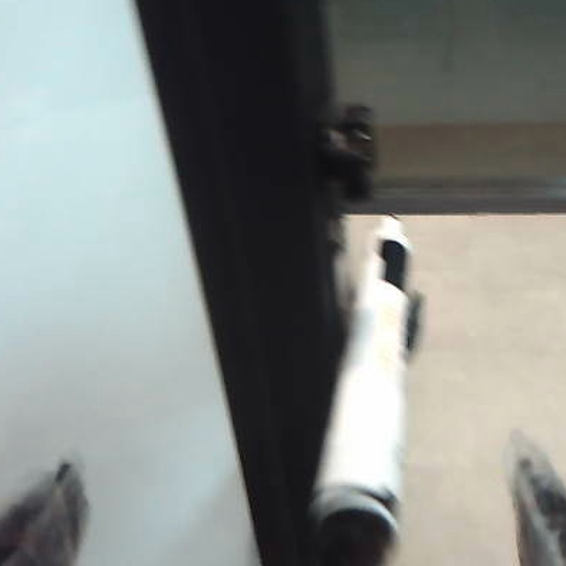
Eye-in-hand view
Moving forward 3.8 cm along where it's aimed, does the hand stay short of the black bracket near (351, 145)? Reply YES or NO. YES
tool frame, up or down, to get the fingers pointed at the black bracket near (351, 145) up
